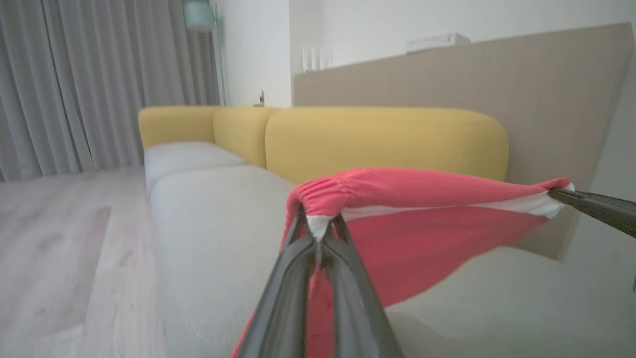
Input: The beige wall panel at [496, 74] to the point at [244, 145], how far in metres? Just the number.
Output: 1.44
Input: The point at [300, 77] to the point at [102, 146], how far in metres? Just the number.
Output: 2.49
Input: The point at [111, 91] to the point at [510, 264], how far in metres? Just the number.
Output: 3.54
Input: The point at [206, 79] to the point at [545, 144], how far in metres? Just the number.
Output: 3.39
Input: Which of the point at [111, 91] and the beige wall panel at [496, 74] is the camera farther from?
Output: point at [111, 91]
